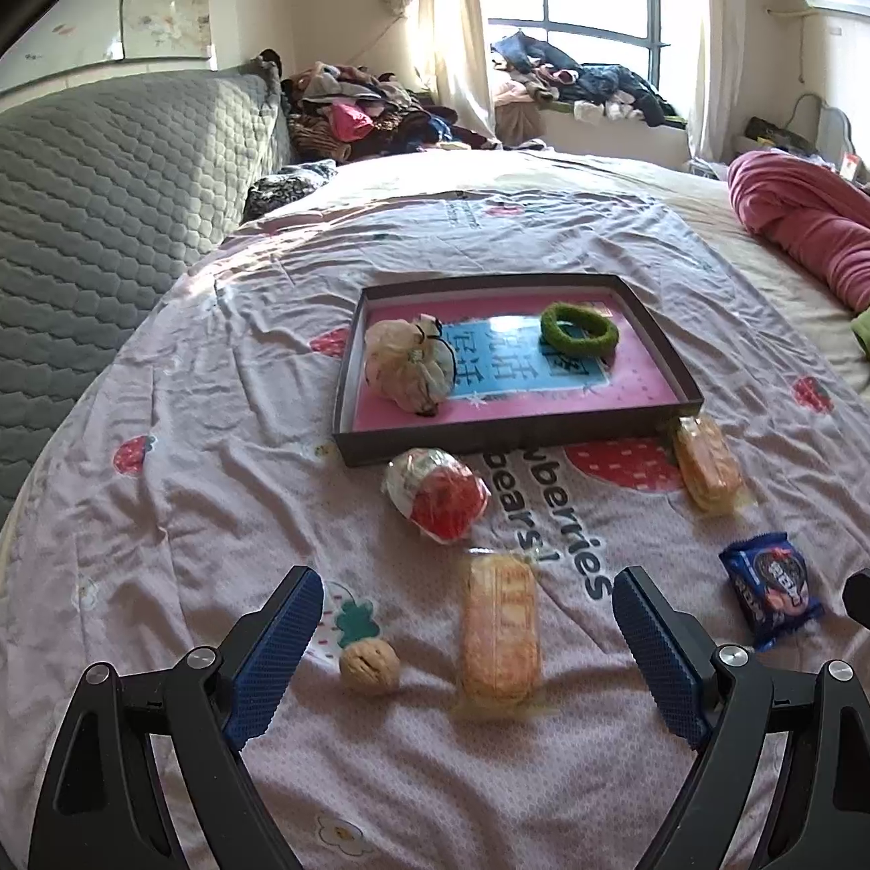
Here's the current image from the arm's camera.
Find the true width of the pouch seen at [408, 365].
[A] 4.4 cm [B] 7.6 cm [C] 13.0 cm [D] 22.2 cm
B
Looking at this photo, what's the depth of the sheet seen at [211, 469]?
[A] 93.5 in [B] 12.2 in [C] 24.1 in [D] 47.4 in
B
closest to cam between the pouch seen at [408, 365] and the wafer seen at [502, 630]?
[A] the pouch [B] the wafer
B
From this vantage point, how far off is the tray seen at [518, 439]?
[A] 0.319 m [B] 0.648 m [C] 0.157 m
A
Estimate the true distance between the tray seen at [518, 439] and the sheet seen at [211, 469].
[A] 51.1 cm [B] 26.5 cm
B
